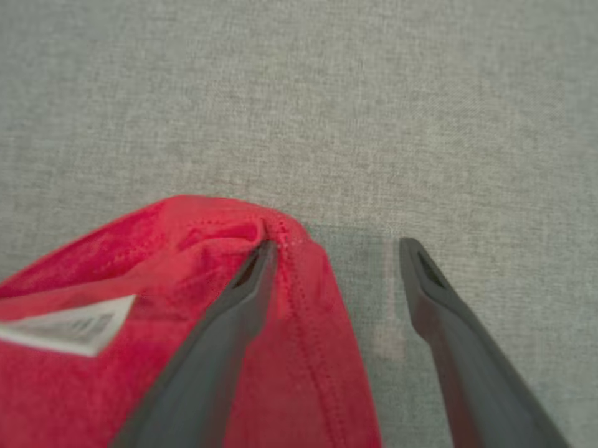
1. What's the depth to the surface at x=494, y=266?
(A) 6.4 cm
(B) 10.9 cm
B
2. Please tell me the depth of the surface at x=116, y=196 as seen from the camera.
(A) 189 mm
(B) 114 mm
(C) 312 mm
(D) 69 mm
B
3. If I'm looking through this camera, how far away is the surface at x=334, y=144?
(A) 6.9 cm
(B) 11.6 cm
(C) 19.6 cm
B
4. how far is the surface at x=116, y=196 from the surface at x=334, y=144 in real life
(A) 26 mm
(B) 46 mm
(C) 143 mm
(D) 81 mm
D
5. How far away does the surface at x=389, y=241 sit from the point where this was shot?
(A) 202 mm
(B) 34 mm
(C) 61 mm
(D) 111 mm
D
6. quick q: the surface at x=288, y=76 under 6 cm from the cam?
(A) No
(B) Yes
A
